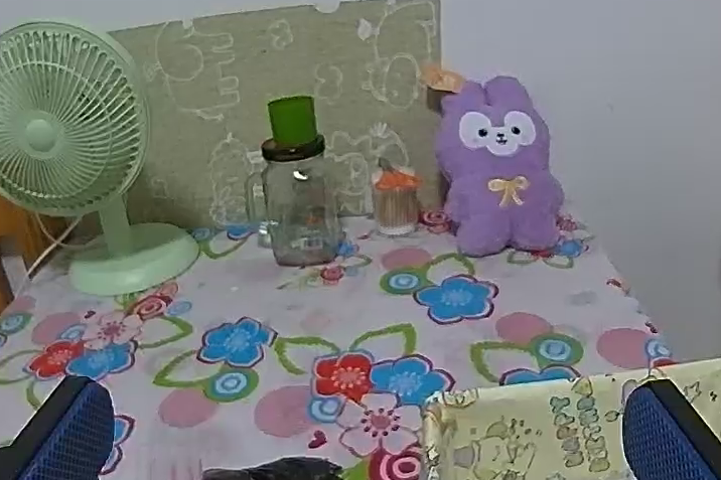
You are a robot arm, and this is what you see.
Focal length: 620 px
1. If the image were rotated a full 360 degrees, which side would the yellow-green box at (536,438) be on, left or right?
right
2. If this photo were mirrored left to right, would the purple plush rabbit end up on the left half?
yes
